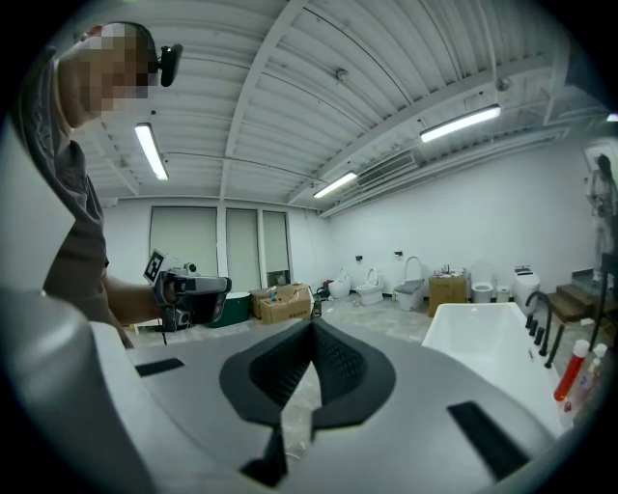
Q: Tell me how far into the scene the surface at <402, 196> sits, measured from the camera. Roughly is fine.
A: 10 ft
Q: Quick check: how far is the surface at <352, 207> from the surface at <435, 260>? Roughly is fine.
A: 8 ft
Q: distance camera the surface at <222, 231>
Roughly is fine.
A: 10 ft
